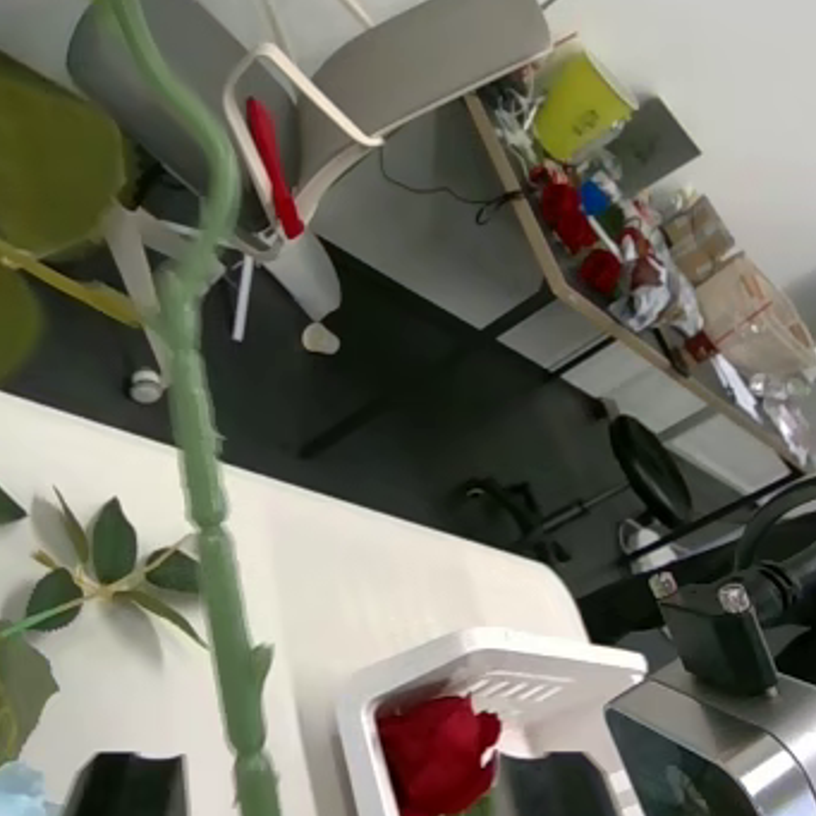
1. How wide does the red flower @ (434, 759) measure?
I'd estimate 6.6 cm.
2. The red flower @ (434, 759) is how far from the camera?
That's 56.9 cm.
